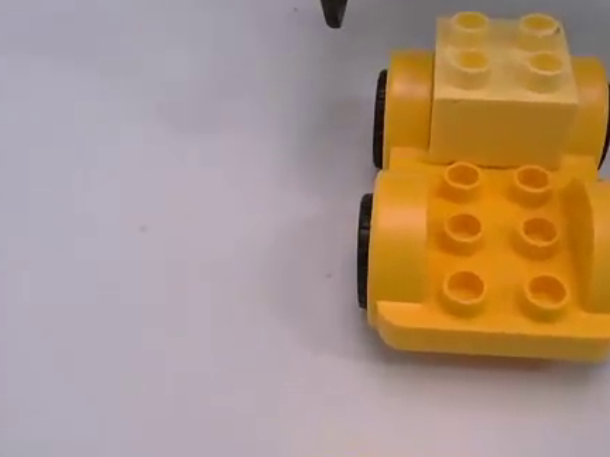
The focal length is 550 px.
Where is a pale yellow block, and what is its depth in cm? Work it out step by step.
Pixel: (503, 93)
Edge pixels: (432, 87), (578, 93)
Size in pixels = sqrt((578 - 432)**2 + (93 - 87)**2) = 146 px
True size ~ 3.2 cm
Depth = focal length * true size / size in pixels = 550 * 3.2 / 146 = 12.1 cm
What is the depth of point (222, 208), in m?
0.157
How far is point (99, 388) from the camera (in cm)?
12.5
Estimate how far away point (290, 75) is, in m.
0.193
